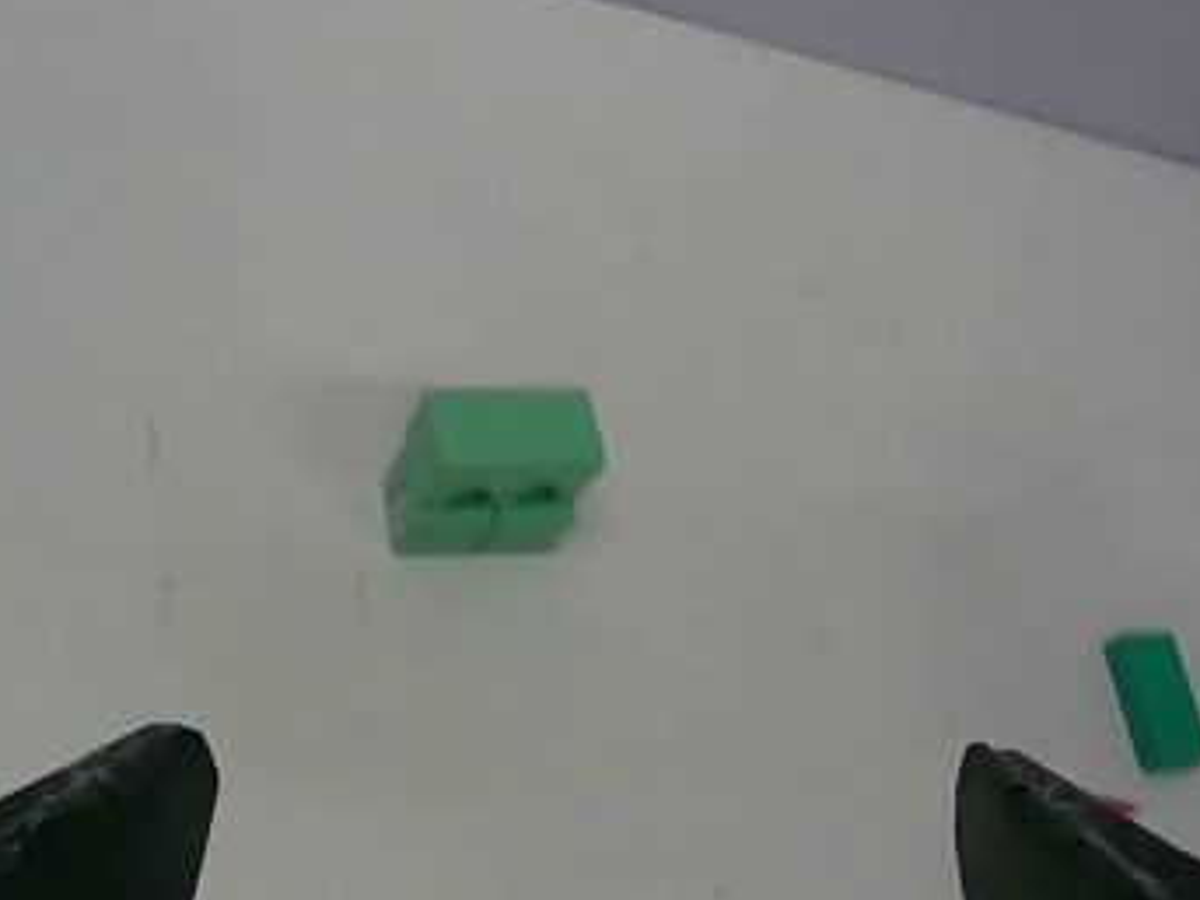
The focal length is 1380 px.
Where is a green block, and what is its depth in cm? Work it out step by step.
Pixel: (1170, 740)
Edge pixels: (1137, 636), (1178, 767)
Size in the image = sqrt((1178 - 1137)^2 + (767 - 636)^2) = 137 px
Actual size: about 5.8 cm
Distance from the camera = focal length * actual size / size in the image = 1380 * 5.8 / 137 = 58.4 cm
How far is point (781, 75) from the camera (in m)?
0.67
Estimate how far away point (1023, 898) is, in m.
0.12
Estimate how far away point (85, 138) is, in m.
0.50
